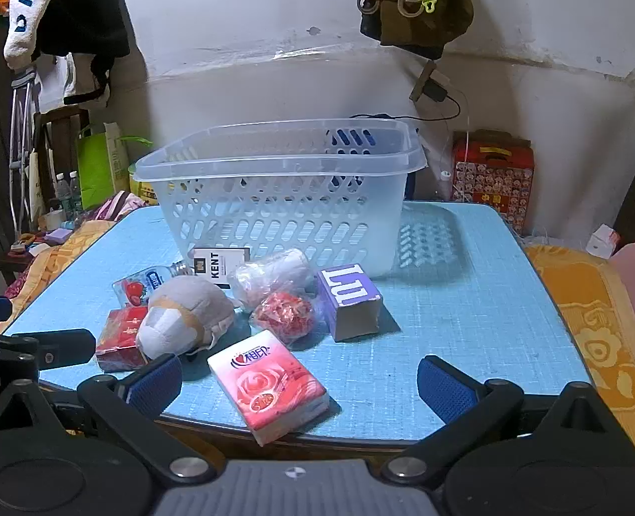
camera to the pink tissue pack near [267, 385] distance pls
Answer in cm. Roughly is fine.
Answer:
roughly 22 cm
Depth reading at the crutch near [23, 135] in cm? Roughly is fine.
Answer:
roughly 121 cm
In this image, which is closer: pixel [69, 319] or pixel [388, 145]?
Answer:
pixel [69, 319]
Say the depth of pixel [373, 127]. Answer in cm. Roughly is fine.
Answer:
roughly 44 cm
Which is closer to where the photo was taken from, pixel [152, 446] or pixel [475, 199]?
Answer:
pixel [152, 446]
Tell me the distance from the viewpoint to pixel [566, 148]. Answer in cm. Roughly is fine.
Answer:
roughly 95 cm
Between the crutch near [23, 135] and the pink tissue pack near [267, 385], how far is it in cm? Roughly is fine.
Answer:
roughly 174 cm
